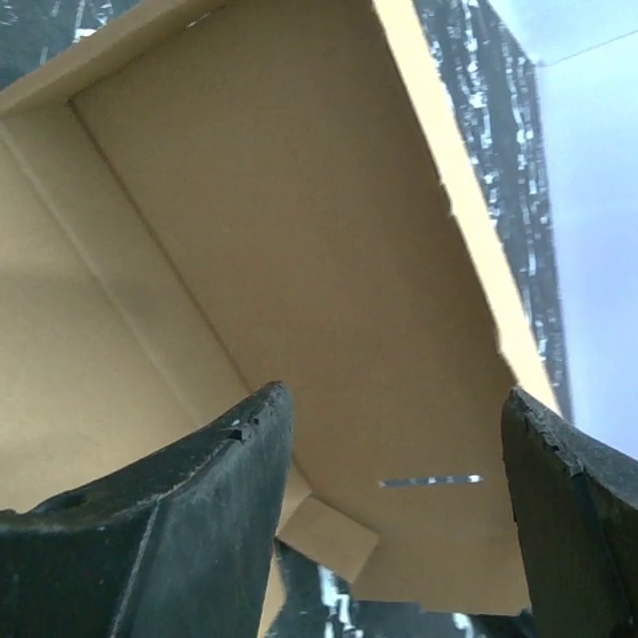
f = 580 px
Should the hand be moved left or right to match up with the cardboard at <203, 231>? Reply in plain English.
left
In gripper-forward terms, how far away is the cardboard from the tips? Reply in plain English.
Roughly 3.1 in.
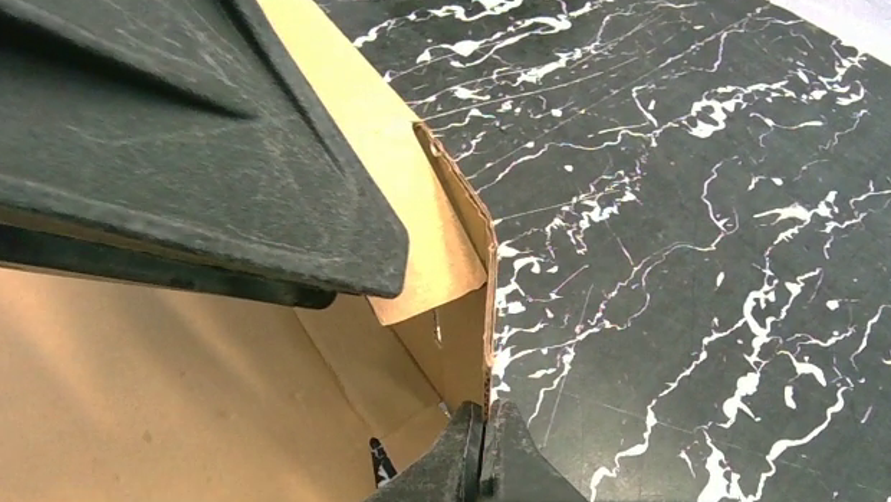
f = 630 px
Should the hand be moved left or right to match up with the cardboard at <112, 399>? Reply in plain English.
left
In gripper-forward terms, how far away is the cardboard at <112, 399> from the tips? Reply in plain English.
Roughly 2.1 in.
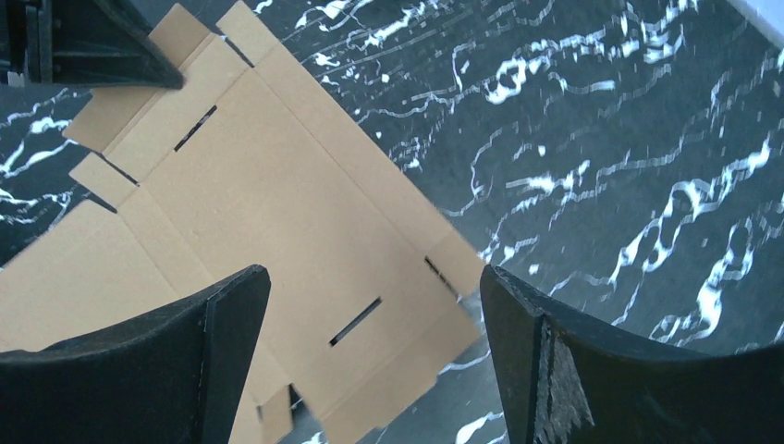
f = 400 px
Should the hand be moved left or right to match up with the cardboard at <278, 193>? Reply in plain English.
left
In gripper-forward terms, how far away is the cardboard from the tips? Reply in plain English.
Roughly 5.4 in.
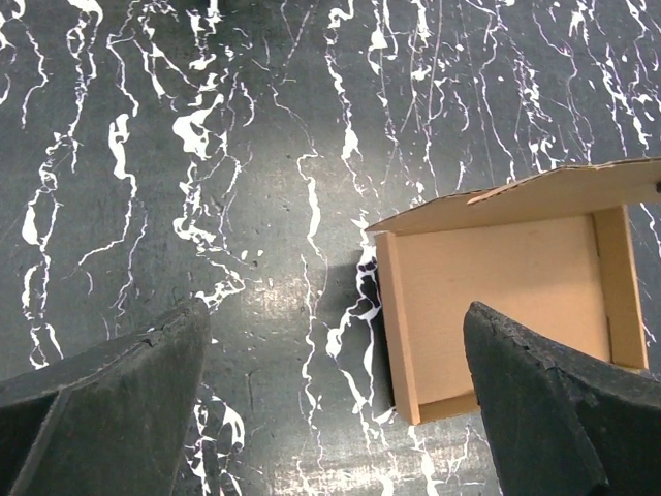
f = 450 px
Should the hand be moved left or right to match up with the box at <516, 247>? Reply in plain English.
right
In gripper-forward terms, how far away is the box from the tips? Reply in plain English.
Roughly 5.9 in.
